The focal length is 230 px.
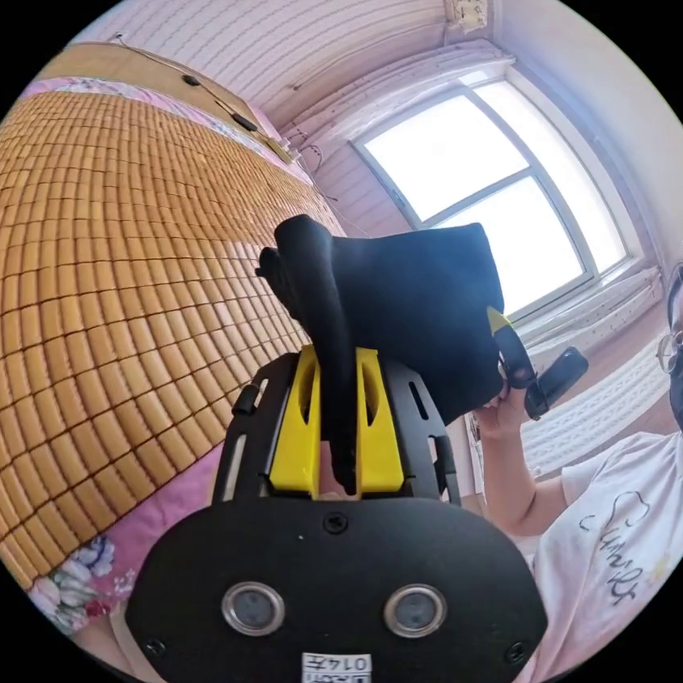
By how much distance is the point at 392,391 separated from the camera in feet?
0.300

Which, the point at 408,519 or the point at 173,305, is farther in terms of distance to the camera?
the point at 173,305

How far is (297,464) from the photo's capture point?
6.4 cm

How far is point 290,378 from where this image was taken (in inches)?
3.80

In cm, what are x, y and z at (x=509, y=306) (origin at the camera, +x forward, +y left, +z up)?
(169.4, -149.8, 31.9)

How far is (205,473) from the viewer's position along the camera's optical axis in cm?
19.4

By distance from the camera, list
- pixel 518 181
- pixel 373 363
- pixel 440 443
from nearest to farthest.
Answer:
1. pixel 440 443
2. pixel 373 363
3. pixel 518 181

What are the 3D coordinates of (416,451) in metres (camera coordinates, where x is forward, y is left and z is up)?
(0.068, -0.025, -0.036)

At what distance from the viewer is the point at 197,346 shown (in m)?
0.257

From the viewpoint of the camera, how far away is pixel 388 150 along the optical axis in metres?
1.642

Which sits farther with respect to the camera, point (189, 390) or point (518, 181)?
point (518, 181)

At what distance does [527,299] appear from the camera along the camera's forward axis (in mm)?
1598

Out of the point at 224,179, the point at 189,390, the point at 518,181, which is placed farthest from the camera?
the point at 518,181

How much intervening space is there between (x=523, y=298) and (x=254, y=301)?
217.3 cm

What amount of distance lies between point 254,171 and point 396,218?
4.370 feet

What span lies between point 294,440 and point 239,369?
0.848 ft

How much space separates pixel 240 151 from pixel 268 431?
0.979 m

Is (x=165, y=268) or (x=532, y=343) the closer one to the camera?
(x=165, y=268)

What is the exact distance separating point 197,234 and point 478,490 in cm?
131.3

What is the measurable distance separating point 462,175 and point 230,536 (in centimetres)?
234.6

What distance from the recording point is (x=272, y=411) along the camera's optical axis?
3.15 inches

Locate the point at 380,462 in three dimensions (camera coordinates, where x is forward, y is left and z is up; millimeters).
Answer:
(65, -12, -38)

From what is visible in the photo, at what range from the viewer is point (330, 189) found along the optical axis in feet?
5.711
